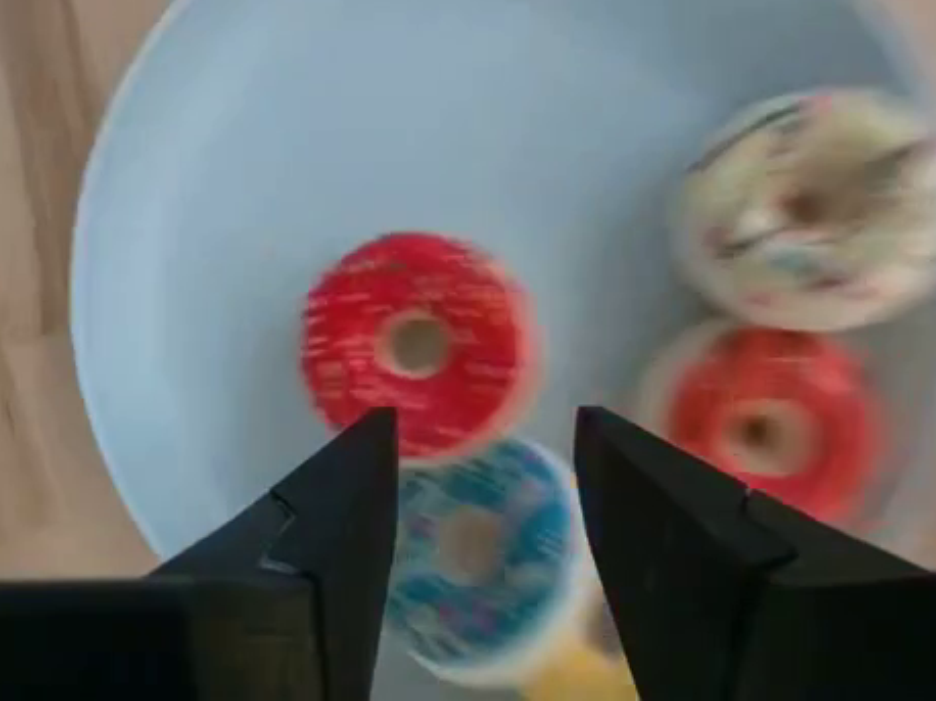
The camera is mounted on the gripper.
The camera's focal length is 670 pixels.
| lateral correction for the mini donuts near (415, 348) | left |
